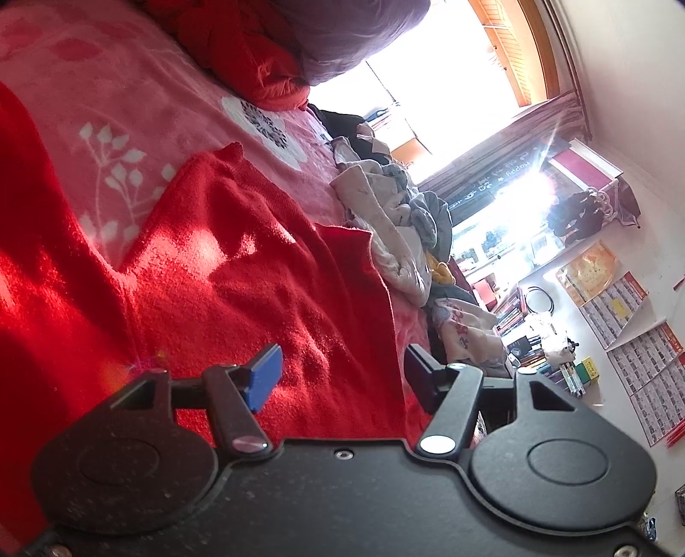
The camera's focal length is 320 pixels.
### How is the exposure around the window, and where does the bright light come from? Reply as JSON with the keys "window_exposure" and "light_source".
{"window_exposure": "overexposed", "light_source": "daylight through the window"}

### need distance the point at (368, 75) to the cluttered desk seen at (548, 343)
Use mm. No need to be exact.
approximately 2948 mm

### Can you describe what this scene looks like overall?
This is a tilted view of a lived-in room, seen from just above a bed with pink floral bedding and rumpled red fabric on it. Beyond the bed are a pile of clothes, a cluttered area with books by a bright window, and printed sheets on a white wall. Dark gripper parts stretch across the bottom of the view.

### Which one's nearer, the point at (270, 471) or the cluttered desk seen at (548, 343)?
the point at (270, 471)

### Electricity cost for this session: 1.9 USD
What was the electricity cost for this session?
1.9 USD

